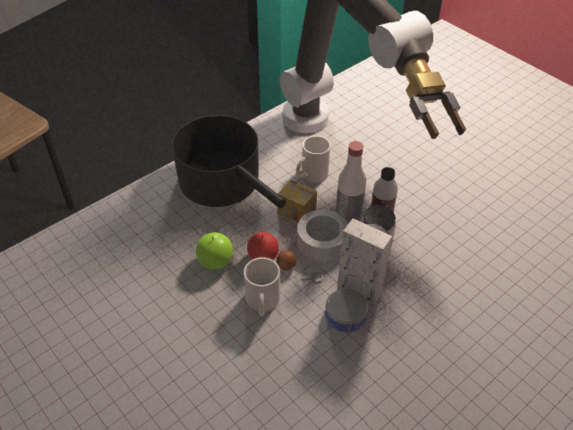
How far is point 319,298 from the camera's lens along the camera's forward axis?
133.3 cm

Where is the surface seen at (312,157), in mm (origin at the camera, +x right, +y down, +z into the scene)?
(62, -135, 1505)

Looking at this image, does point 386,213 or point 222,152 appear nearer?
point 386,213

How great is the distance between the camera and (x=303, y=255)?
1.410 meters

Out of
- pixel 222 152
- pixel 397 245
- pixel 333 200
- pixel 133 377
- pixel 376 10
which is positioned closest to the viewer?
pixel 133 377

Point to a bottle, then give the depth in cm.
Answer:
(352, 184), 135.2 cm

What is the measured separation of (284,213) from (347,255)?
0.274m

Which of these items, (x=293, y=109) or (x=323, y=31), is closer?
(x=323, y=31)

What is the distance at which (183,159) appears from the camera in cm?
157.6

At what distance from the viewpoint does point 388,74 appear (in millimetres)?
1870

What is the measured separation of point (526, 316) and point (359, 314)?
346mm

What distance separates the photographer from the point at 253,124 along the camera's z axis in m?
1.713

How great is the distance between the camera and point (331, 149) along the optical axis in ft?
5.409

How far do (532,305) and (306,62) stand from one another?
746 mm

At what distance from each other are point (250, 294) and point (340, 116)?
0.658 metres

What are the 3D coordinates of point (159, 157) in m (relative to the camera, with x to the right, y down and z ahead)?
(-0.589, -0.268, 3.001)

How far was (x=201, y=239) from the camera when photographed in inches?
53.31

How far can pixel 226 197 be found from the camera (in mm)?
1490
